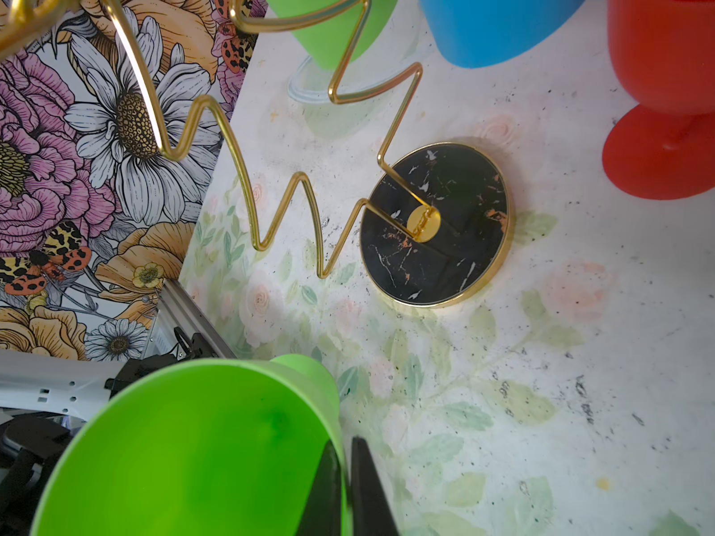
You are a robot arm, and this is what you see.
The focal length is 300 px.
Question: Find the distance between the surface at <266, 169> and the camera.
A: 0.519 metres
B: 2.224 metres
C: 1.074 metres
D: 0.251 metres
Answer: A

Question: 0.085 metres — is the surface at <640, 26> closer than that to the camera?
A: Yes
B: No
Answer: B

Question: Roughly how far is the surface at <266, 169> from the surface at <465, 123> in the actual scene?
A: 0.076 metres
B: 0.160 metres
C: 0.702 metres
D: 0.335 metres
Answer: D

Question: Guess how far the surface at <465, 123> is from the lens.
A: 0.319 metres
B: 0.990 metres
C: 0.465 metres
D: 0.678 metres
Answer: A

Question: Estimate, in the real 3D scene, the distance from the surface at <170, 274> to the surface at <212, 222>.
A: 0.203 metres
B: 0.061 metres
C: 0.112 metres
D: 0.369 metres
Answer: A

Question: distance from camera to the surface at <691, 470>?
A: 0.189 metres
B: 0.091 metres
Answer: A

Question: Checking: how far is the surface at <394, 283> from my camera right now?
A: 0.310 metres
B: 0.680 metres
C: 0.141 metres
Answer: A

